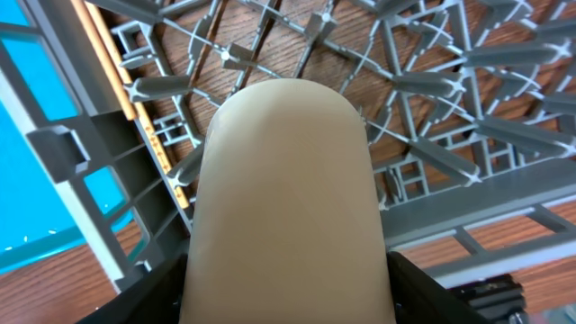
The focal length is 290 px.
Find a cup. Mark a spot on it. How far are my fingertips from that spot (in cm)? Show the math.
Where the fingertips would meet: at (284, 268), depth: about 9.5 cm
Cup: at (288, 198), depth: about 8.0 cm
Ahead = object depth - fingertip depth = 8.0 - 9.5 = -1.5 cm
Right of the fingertips: about 0.1 cm
Down from the fingertips: about -2.5 cm
Distance = sqrt(ahead^2 + right^2 + down^2) = sqrt((-1.5)^2 + 0.1^2 + (-2.5)^2) = 2.9 cm
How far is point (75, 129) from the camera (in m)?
0.170
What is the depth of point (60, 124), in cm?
16.1
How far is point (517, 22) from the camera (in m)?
0.210
